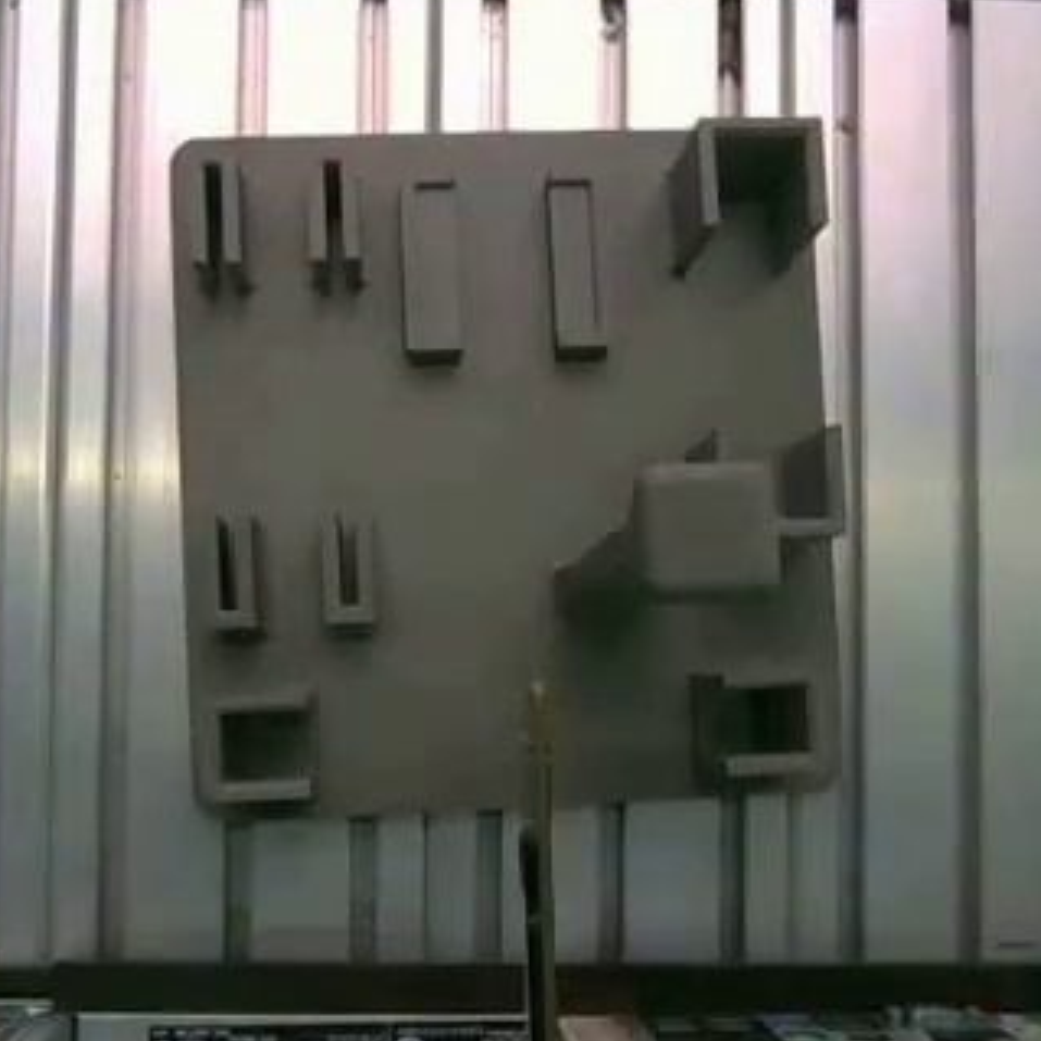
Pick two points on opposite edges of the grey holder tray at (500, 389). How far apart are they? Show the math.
Physical size ≈ 19.9 cm
Opposite edges: (184, 482), (836, 456)
Apparent size = √((836 - 184)² + (482 - 456)²) = 653 px
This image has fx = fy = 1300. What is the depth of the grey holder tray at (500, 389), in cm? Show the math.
Depth = focal length × physical size / apparent size = 1300 × 19.9 / 653 = 39.6 cm
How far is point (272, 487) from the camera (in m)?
0.41
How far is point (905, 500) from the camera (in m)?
0.43
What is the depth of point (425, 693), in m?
0.41
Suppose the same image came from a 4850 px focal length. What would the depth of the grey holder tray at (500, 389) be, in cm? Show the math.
Depth = focal length × physical size / apparent size = 4850 × 19.9 / 653 = 147.8 cm
